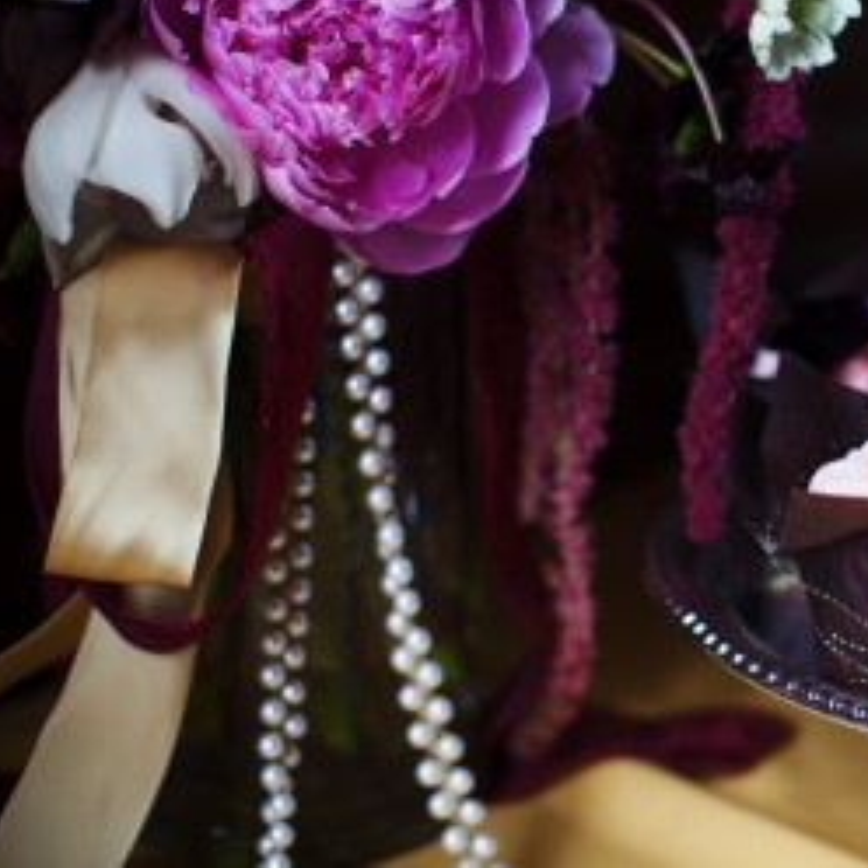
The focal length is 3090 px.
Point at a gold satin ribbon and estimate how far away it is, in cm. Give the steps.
Position in the image: (141, 411)
Edges: (117, 582), (166, 246)
Apparent size = √((166 - 117)² + (582 - 246)²) = 340 px
Real size ≈ 8.6 cm
Depth = focal length · real size / apparent size = 3090 · 8.6 / 340 = 78.2 cm
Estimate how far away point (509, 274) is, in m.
0.88
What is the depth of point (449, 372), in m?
0.90
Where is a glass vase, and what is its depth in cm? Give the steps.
Position in the image: (344, 610)
Edges: (281, 862), (435, 274)
Apparent size = √((435 - 281)² + (862 - 274)²) = 608 px
Real size ≈ 17.3 cm
Depth = focal length · real size / apparent size = 3090 · 17.3 / 608 = 87.9 cm
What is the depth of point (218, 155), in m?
0.76
